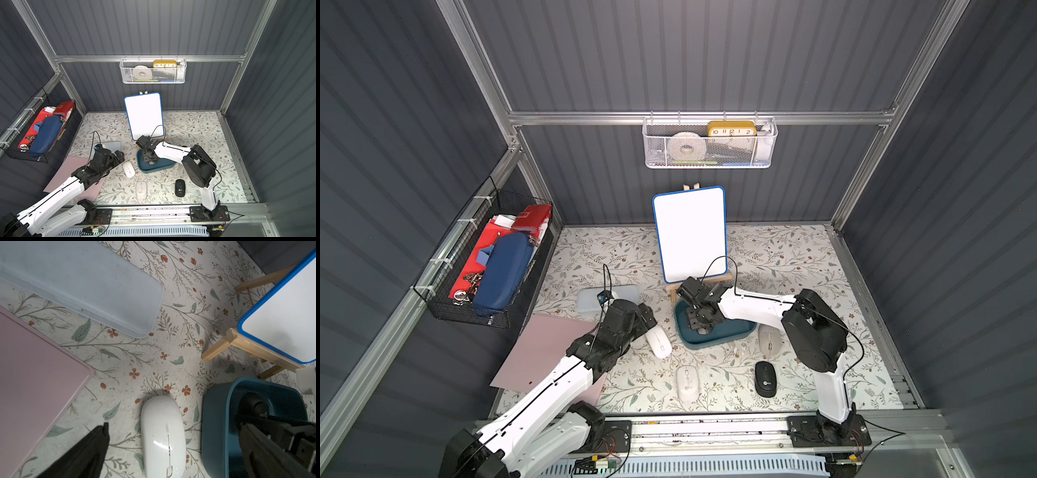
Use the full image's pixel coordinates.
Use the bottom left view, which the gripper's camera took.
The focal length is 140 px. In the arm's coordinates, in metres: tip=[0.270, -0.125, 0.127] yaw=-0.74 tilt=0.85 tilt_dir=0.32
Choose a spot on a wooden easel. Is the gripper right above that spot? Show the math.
Wooden easel: at (221, 346)
Going straight down, the gripper lands at: (131, 411)
Error right in the image ~ 0.134 m
Error up in the image ~ 0.092 m
Image right, in the arm's axes = (cos(yaw), sin(yaw)) = (cos(-0.74), sin(-0.74)) = (0.738, -0.674)
Image up, in the arm's axes = (-sin(yaw), cos(yaw)) = (0.674, 0.738)
Move = error right * image right + error up * image up = 0.134 * (0.738, -0.674) + 0.092 * (0.674, 0.738) = (0.161, -0.022) m
Target = tip + move = (0.270, -0.125) + (0.161, -0.022) = (0.431, -0.147) m
Length of the move = sqrt(0.161**2 + (-0.022)**2) = 0.162 m
Lined up (within 0.02 m)? 0.162 >= 0.02, so no
